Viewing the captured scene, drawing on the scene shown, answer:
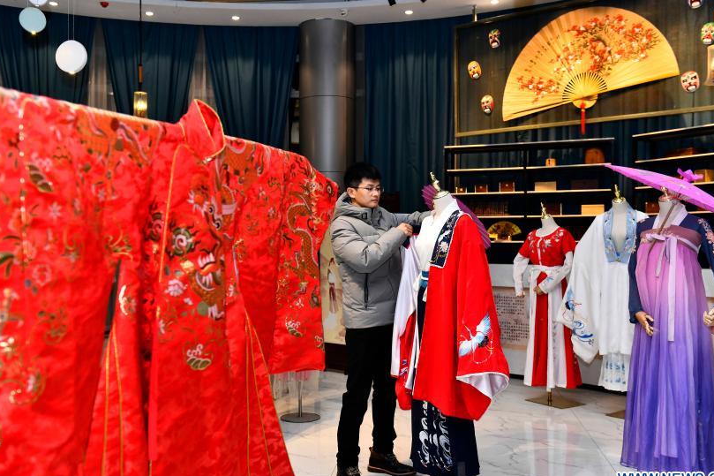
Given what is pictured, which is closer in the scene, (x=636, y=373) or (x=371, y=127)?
(x=636, y=373)

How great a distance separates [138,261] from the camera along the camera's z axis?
97 cm

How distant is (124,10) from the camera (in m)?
7.02

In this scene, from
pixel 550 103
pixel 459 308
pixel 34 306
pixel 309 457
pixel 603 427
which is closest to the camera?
pixel 34 306

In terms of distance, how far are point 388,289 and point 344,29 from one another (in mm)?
4923

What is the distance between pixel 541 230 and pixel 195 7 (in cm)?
440

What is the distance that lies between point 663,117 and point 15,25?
669cm

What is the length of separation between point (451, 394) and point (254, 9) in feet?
18.5

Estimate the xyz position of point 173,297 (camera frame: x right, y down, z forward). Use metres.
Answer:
(-0.28, 0.09, 0.99)

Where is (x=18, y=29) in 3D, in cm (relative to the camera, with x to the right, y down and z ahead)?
(-362, -223, 692)

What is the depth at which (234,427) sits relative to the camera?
1.12 meters

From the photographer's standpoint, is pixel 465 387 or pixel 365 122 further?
pixel 365 122

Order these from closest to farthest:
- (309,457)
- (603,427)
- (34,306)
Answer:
(34,306) < (309,457) < (603,427)

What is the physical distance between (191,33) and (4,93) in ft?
23.8

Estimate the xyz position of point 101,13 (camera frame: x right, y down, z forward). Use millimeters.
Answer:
(-2821, -2471, 7114)

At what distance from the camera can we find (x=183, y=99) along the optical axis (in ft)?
24.5

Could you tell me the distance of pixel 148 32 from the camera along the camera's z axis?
7.39 metres

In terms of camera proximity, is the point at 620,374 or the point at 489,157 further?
the point at 489,157

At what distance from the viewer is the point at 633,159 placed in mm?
6017

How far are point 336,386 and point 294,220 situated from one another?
12.8 feet

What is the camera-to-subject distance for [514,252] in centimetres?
679

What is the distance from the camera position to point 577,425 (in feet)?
13.7

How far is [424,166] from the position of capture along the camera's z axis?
7.29 meters
